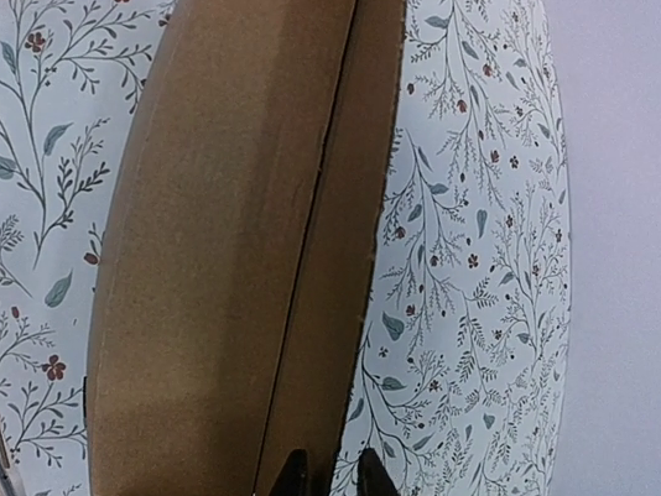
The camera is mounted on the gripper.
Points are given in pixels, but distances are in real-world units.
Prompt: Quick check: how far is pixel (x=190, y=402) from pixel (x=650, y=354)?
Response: 59.9 centimetres

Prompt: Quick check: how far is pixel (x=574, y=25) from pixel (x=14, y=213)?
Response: 69.4 centimetres

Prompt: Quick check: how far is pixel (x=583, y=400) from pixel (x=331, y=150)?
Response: 64.5 centimetres

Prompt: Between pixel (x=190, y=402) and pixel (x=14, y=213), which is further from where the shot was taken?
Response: Pixel (x=14, y=213)

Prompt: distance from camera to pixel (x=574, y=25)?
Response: 48.5 centimetres

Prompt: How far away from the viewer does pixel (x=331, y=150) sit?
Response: 12.8 centimetres

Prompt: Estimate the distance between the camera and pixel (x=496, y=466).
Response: 51.3 centimetres

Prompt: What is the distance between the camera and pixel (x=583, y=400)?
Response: 55.6 centimetres

